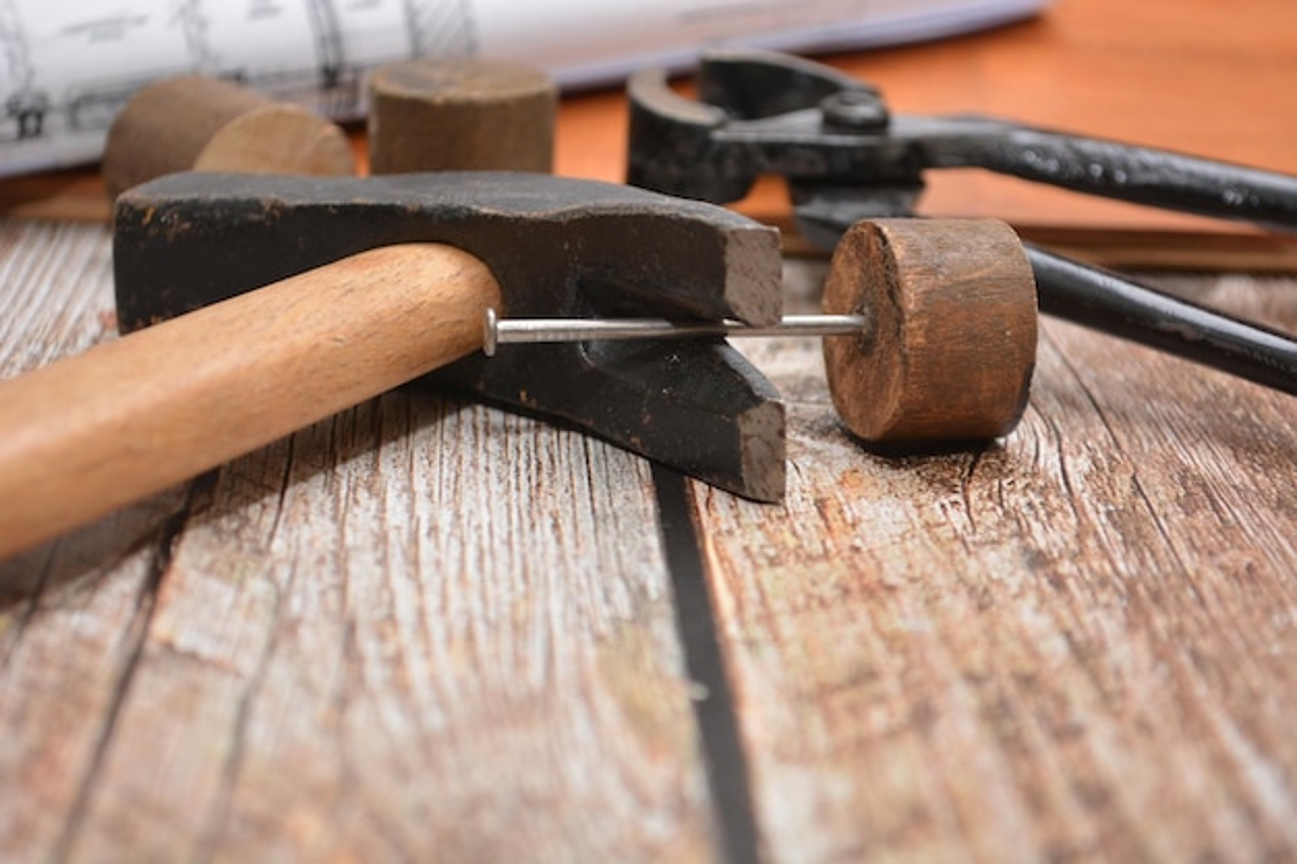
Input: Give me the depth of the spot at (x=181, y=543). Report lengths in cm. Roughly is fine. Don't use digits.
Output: Thirty-three centimetres
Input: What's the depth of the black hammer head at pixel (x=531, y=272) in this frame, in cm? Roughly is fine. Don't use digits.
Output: Thirty-six centimetres
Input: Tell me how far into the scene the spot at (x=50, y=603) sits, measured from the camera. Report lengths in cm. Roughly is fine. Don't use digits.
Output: Thirty-two centimetres
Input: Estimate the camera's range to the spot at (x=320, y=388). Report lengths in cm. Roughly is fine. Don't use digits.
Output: Thirty-three centimetres
